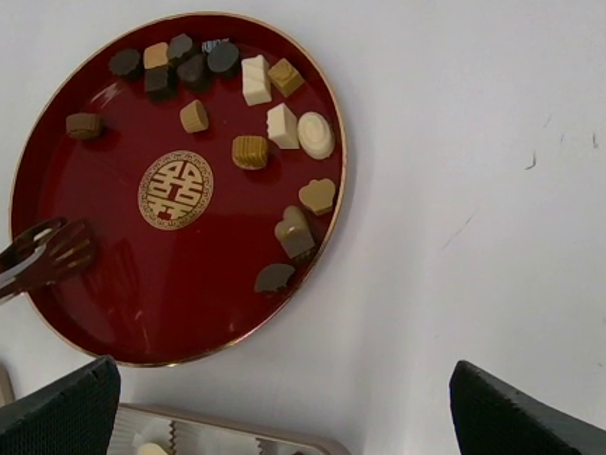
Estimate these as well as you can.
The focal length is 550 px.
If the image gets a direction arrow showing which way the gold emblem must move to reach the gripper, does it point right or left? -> right
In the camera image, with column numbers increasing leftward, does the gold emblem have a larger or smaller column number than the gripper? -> larger
